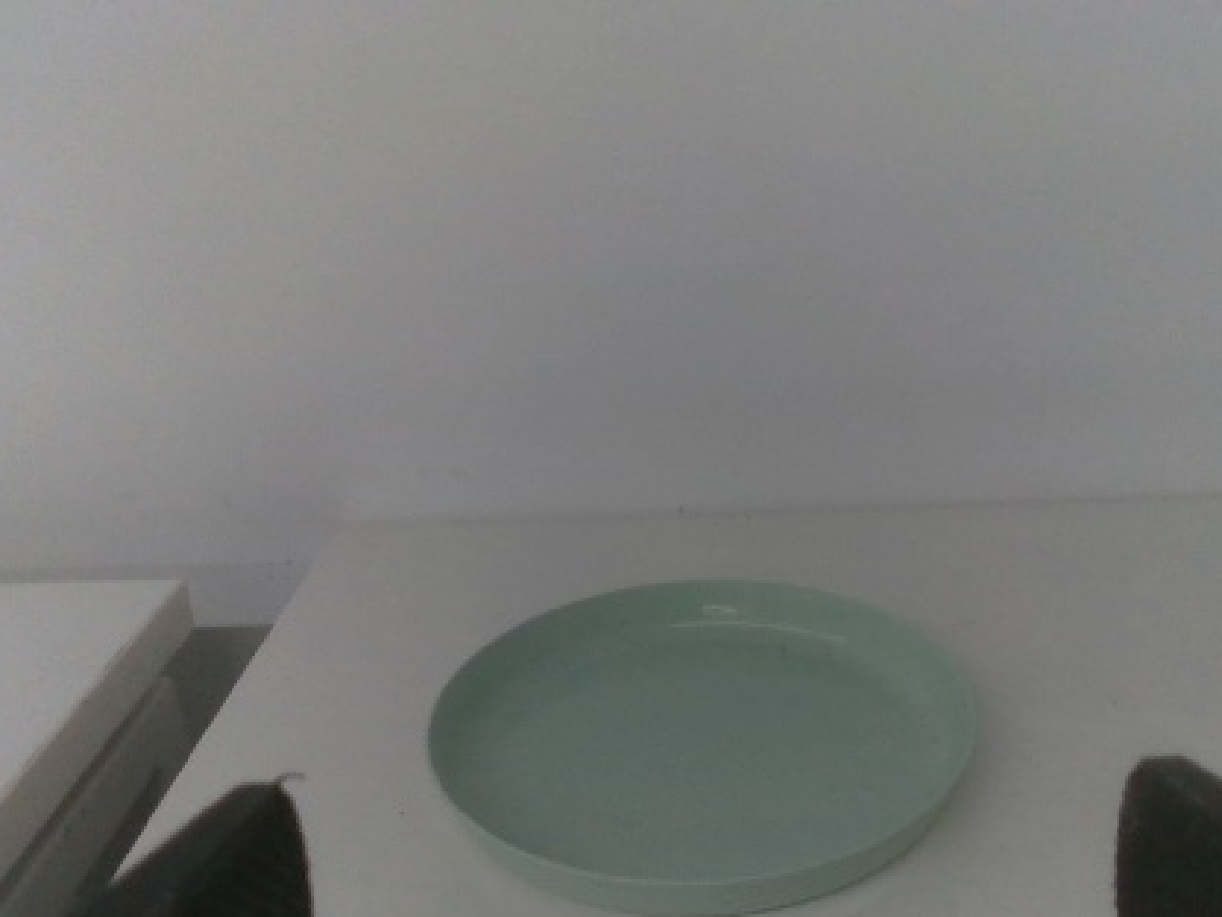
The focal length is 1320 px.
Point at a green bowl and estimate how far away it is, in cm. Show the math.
Position in the image: (707, 733)
Opposite edges: (429, 748), (971, 748)
Size in the image = 971 - 429 = 542 px
Actual size: about 17.8 cm
Depth = focal length * actual size / size in the image = 1320 * 17.8 / 542 = 43.4 cm
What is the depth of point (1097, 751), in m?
0.444
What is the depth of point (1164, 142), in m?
0.560
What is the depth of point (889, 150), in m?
0.566
